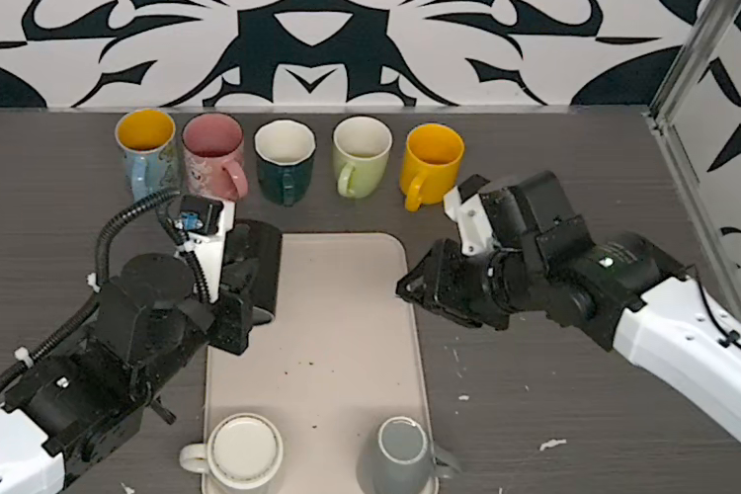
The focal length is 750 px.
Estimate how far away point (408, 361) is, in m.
0.951
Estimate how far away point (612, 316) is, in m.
0.546
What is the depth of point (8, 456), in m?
0.507
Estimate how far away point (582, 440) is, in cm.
88.9
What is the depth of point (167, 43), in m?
1.181
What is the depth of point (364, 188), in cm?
109.7
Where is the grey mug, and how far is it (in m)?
(406, 459), 0.776 m
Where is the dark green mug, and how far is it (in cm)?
(284, 150), 108.9 cm
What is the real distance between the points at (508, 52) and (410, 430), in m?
0.662
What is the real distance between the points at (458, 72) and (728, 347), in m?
0.778
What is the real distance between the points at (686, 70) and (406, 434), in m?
0.783
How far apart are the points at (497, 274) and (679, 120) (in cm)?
77.5
